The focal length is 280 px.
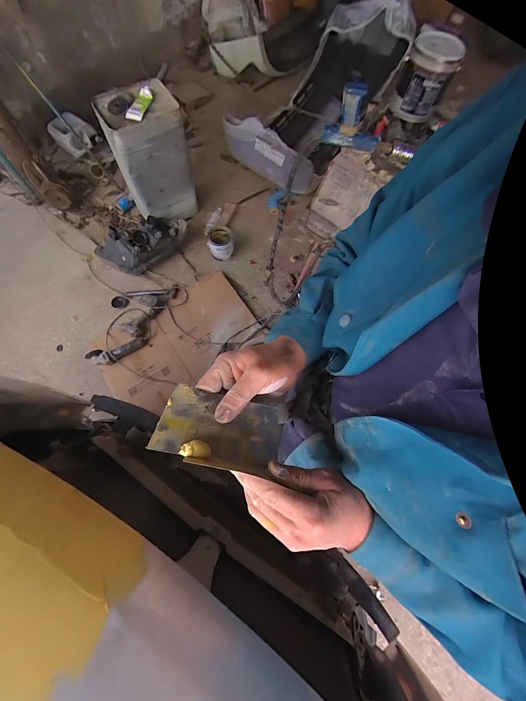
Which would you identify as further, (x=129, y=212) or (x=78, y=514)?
(x=129, y=212)

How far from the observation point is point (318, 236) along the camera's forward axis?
1166 millimetres

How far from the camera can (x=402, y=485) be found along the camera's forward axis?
0.244 m

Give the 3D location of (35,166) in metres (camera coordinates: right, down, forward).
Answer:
(-1.347, -1.090, 1.646)

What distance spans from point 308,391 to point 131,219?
1986 millimetres

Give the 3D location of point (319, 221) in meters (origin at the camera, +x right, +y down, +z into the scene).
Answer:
(0.222, -0.508, 1.098)

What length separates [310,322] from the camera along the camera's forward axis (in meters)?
0.388

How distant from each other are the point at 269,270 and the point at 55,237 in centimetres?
148.5

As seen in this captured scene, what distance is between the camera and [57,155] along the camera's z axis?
203.4 cm

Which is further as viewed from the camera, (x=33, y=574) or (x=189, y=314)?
(x=189, y=314)

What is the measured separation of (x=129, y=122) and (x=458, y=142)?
162.7cm

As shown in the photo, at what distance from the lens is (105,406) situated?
3.168 feet

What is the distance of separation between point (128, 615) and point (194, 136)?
262.4cm

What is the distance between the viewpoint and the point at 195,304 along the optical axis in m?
1.659

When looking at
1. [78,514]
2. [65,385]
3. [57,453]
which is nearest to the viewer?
[78,514]

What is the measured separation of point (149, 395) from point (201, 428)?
133.1 centimetres

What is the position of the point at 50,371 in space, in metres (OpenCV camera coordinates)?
(-1.181, 0.115, 1.545)

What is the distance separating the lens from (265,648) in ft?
1.145

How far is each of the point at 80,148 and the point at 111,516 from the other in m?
2.363

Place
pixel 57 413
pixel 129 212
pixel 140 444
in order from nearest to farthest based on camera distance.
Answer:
pixel 57 413 → pixel 140 444 → pixel 129 212

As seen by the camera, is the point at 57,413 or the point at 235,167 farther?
the point at 235,167

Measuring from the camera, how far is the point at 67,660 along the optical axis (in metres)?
0.274

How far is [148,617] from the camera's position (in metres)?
0.316
